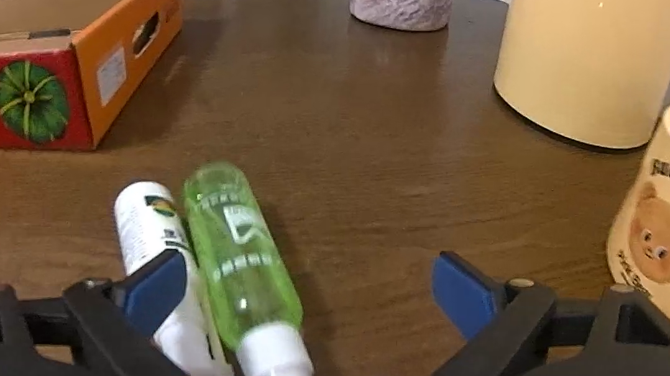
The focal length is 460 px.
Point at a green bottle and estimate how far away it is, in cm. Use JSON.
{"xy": [256, 306], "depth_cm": 15.2}
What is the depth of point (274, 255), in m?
0.17
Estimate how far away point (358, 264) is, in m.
0.21
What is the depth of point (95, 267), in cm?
19.7
